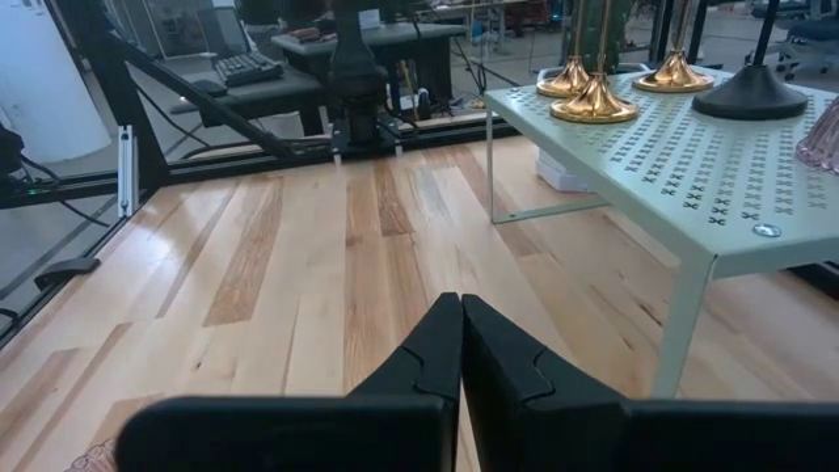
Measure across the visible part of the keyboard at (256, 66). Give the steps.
Real span ≈ 15.6 cm
Endpoints: (219, 74), (277, 62)
Apparent span = √((277 - 219)² + (74 - 62)²) = 59 px
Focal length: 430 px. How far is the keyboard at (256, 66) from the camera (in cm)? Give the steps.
Distance = focal length × real span / apparent span = 430 × 15.6 / 59 = 113.7 cm
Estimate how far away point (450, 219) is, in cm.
52.4
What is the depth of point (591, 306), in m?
0.368
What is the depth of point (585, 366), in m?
0.314
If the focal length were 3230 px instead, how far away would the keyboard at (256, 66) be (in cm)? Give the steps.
Distance = focal length × real span / apparent span = 3230 × 15.6 / 59 = 854.0 cm
